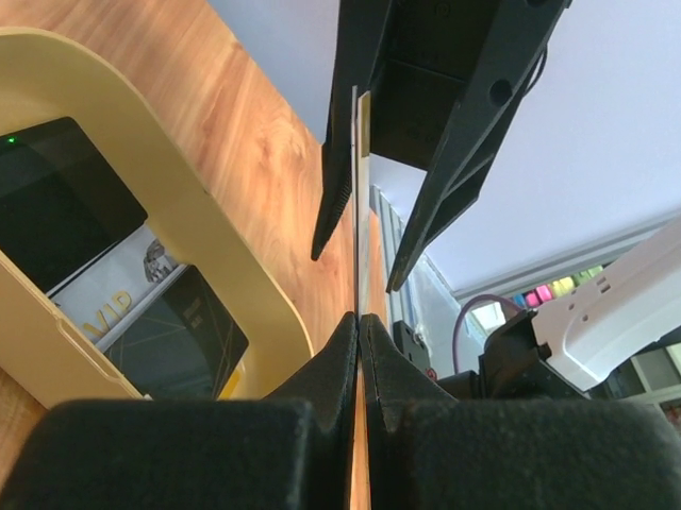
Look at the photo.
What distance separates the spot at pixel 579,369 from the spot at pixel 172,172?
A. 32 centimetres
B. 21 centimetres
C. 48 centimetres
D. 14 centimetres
A
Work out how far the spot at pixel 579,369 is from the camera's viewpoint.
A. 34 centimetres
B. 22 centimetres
A
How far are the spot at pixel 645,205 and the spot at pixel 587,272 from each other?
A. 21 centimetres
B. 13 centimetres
B
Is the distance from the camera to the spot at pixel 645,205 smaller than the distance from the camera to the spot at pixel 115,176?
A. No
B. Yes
A
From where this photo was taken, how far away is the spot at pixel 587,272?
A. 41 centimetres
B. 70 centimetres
B
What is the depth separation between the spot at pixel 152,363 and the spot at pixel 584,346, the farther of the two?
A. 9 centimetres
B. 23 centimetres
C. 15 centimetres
C
